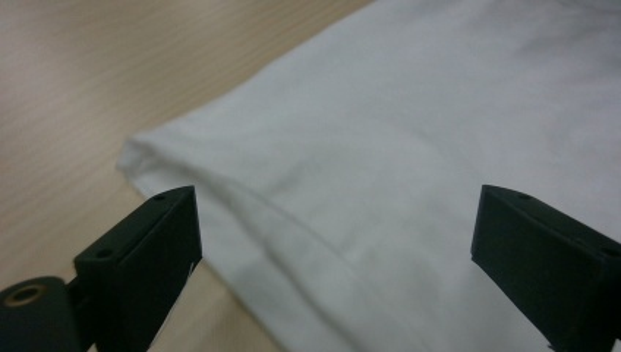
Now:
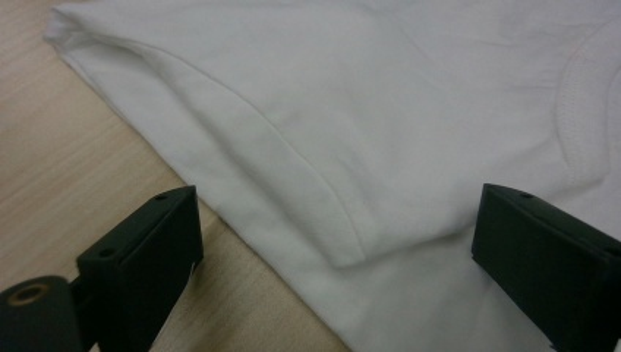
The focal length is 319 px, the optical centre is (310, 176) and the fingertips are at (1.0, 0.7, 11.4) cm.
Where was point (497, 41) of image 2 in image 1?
[550, 160]
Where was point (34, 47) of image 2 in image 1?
[109, 175]
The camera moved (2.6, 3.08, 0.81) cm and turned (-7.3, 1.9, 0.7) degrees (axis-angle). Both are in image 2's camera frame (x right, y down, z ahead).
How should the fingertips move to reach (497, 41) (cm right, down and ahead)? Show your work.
Same point in image 1: (550, 160)
Lens distortion: small
With the camera's turn undone = (550, 160) rotated by (7.3, -1.9, -0.7) degrees = (537, 117)
Shift in y = 117 - 41 = 76 px
Pixels from centre = 117 - 176 = -59 px
Depth = (focal length · move down - pixels from centre · move ahead) / shift = (319 · 3.08 - (-59) · 0.81) / 76 = (982.52 - (-47.79)) / 76 = 1030.31 / 76 = 13.6 cm
Right of the camera = (x - centre x) · depth / focal length = (497 - 310) · 13.6 / 319 = 8.0 cm
Down from the camera = (y - centre y) · depth / focal length = (41 - 176) · 13.6 / 319 = -5.8 cm
From the fingertips = (right, down, depth) - fingertips = (8.0, -5.8, 13.6) - (1.0, 0.7, 11.4) = (7.0, -6.5, 2.2) cm
Is that point where the fingertips would close? no
